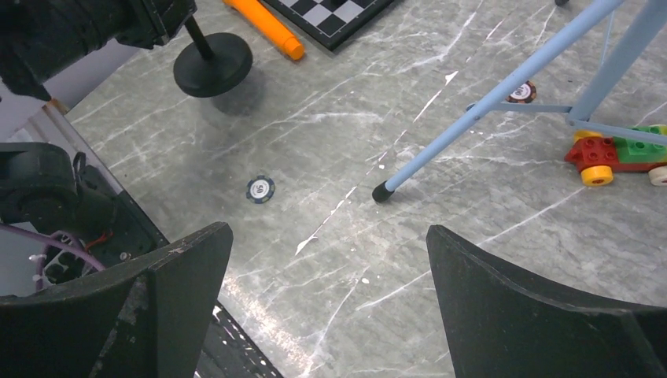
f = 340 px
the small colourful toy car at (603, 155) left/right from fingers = 28.4 cm to the right
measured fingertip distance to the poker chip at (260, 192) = 31.9 cm
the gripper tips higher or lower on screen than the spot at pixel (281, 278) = Higher
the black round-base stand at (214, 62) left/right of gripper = Left
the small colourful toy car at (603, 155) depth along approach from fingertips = 17.5 cm
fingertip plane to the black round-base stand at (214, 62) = 35.8 cm
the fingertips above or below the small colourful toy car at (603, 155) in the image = Below
